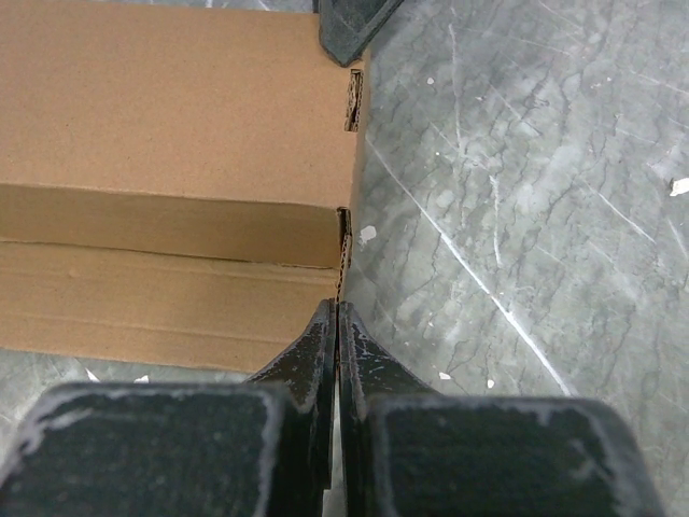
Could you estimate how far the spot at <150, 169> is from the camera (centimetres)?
Roughly 13.9 centimetres

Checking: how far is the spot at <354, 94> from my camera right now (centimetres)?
Roughly 14.9 centimetres

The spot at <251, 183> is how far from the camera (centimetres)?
Roughly 13.8 centimetres

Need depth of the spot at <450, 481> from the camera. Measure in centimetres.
Roughly 3.0 centimetres

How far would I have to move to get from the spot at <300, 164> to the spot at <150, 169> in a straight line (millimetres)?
Roughly 50 millimetres

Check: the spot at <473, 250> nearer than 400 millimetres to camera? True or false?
True

